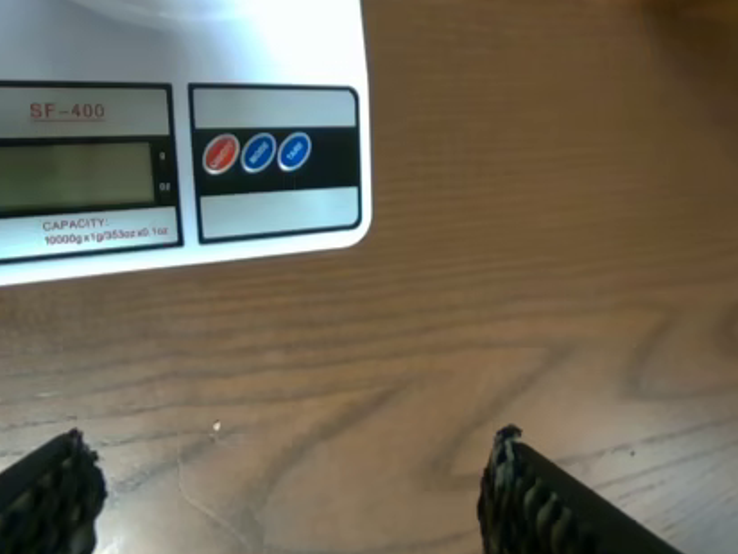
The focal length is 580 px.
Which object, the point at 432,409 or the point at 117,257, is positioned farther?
the point at 432,409

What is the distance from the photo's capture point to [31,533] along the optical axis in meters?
0.073

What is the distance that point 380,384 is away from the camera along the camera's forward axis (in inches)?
10.26

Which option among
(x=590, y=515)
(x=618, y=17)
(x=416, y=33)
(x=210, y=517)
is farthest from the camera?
(x=618, y=17)

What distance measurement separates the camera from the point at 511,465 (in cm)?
9.3

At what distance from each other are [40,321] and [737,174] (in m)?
0.419

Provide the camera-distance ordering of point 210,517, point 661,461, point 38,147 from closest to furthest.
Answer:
1. point 38,147
2. point 210,517
3. point 661,461

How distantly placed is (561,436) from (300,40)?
0.239m

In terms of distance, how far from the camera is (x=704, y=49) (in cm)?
38.5

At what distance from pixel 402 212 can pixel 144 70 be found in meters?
0.127

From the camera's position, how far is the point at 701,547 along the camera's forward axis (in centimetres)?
38.8

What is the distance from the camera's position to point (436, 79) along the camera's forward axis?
0.275m

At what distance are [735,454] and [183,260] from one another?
385mm

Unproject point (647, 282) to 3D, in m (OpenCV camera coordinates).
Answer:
(0.159, 0.003, 0.357)

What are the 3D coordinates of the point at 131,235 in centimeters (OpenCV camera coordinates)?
(-8.0, -1.4, 18.8)

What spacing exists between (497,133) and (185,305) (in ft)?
0.573

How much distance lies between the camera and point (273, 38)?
20.7cm

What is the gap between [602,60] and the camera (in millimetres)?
336

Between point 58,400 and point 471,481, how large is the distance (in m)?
0.193

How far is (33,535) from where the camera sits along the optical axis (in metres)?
0.073

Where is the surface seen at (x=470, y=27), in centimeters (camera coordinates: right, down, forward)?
(4.8, -12.0, 28.5)

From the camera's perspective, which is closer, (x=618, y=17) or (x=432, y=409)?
(x=432, y=409)
